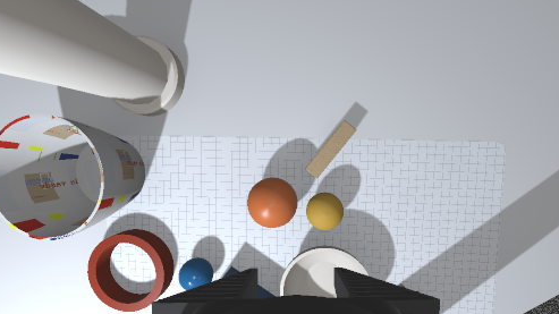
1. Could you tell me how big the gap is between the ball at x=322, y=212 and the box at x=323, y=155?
1.7 centimeters
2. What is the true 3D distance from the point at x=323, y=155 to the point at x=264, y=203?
8.6 centimeters
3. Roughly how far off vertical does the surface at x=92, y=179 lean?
90°
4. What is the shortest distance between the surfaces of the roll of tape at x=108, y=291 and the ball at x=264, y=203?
12.5 centimeters
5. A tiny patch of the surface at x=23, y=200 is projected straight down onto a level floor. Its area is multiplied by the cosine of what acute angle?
82°
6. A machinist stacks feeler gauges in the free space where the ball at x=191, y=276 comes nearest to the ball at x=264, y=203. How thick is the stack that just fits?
8.3 centimeters
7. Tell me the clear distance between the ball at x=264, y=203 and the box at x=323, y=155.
2.5 centimeters
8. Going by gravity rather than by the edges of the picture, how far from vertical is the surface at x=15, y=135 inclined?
5°
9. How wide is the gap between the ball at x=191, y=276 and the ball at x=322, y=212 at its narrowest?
13.2 centimeters
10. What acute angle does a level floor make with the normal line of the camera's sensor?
83°
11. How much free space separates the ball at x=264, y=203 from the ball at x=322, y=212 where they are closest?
1.0 centimeters
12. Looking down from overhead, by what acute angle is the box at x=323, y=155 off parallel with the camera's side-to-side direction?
52°
